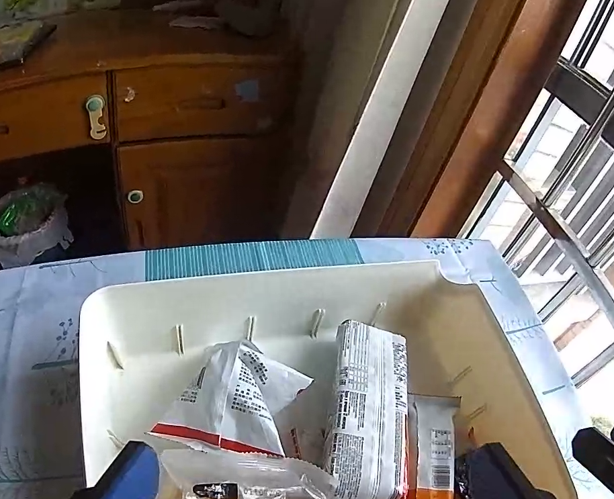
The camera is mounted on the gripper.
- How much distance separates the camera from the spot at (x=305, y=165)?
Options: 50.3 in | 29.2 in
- 29.2 in
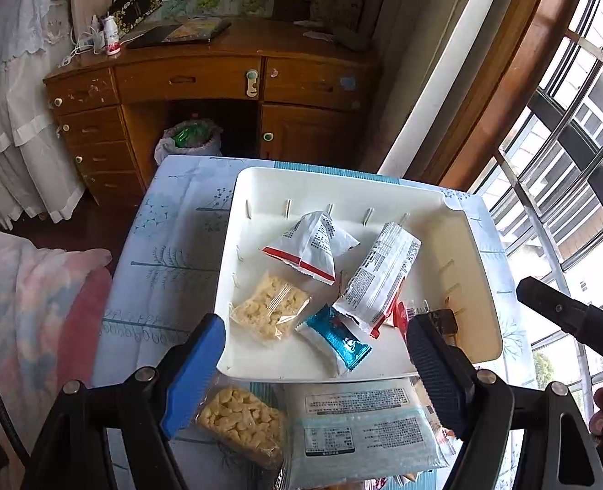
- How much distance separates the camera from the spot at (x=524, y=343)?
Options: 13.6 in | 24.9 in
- 13.6 in
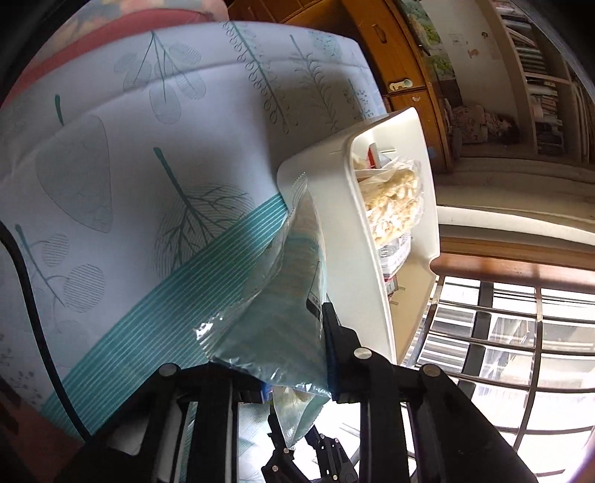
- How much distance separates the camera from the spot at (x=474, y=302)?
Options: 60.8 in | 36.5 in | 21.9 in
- 21.9 in
